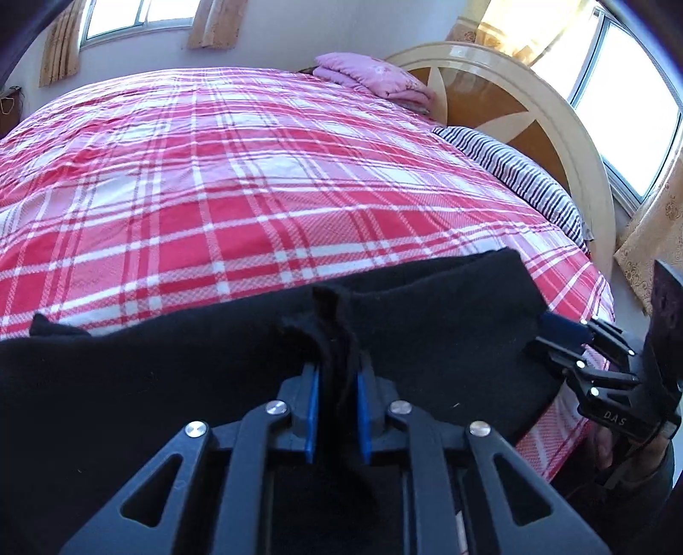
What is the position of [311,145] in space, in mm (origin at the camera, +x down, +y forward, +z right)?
(-188, 298, -28)

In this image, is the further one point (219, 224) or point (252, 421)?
point (219, 224)

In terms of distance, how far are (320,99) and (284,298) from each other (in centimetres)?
65.7

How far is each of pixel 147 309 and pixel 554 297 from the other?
354 millimetres

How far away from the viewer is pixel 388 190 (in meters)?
0.264

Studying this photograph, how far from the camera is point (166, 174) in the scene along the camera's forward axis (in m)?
0.183

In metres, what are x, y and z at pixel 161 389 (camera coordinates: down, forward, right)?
(0.040, 0.085, -0.071)

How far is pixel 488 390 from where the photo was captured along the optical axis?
0.129 m

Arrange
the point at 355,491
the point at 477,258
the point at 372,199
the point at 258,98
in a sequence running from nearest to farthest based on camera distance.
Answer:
the point at 355,491 → the point at 477,258 → the point at 372,199 → the point at 258,98

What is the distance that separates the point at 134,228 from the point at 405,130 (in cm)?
65.7

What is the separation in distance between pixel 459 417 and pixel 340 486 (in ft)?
0.239

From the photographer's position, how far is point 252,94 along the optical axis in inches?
16.88

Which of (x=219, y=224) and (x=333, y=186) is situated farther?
(x=333, y=186)

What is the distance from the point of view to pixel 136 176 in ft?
0.561

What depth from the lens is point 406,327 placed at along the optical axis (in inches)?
5.45

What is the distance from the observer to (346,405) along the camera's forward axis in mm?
106

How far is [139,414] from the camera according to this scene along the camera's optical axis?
0.251 feet

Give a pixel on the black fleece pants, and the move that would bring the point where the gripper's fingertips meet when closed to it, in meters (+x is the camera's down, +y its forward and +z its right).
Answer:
[128,384], offset (0.004, -0.052, -0.085)
